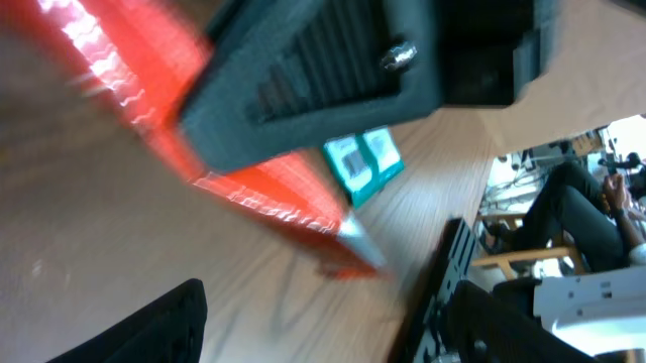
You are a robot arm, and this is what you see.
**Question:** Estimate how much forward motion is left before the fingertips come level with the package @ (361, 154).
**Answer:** ~35.6 centimeters

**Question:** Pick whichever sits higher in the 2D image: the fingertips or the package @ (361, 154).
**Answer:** the package @ (361, 154)

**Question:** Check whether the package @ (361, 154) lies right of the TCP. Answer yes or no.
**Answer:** yes

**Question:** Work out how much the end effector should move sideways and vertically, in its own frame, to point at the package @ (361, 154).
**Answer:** right by 5.0 centimeters, down by 9.5 centimeters

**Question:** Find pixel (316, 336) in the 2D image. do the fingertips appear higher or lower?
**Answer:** higher

